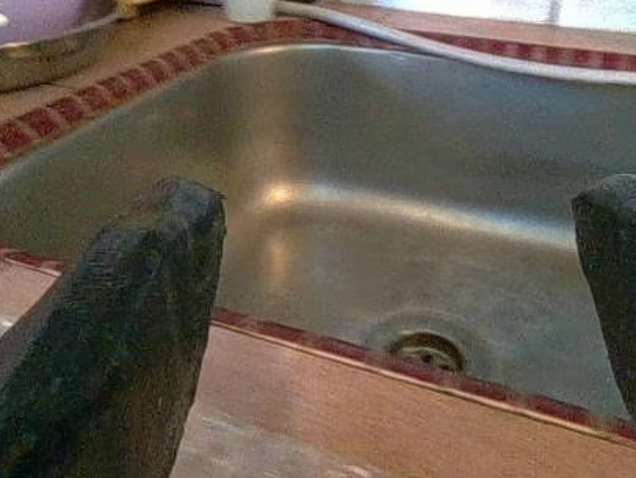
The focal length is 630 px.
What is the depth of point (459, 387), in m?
0.162
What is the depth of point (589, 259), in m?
0.098
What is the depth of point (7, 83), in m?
0.345
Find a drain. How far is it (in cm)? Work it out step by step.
Pixel: (426, 348)
Edge pixels: (395, 341), (464, 357)
Span in the image = sqrt((464 - 395)**2 + (357 - 341)**2) = 71 px
Real span ~ 4.4 cm
Distance from the camera = focal length * real span / span in the image = 630 * 4.4 / 71 = 39.0 cm
